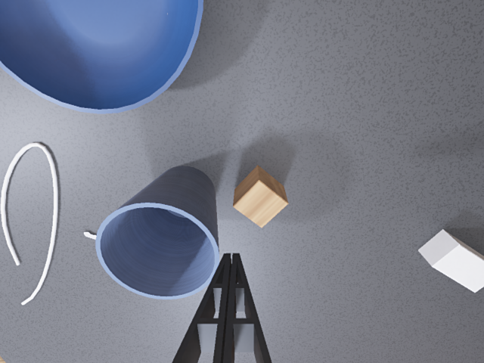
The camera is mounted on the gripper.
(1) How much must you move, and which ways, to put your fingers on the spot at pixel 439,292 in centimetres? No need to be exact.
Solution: Right: 23 cm / down: 14 cm / forward: 11 cm.
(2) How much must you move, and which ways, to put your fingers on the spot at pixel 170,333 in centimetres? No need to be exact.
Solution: Left: 9 cm / down: 23 cm / forward: 11 cm.
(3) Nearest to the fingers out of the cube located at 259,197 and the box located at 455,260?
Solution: The cube.
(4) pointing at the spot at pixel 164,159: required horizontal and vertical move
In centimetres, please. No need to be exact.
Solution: Left: 7 cm / up: 2 cm.
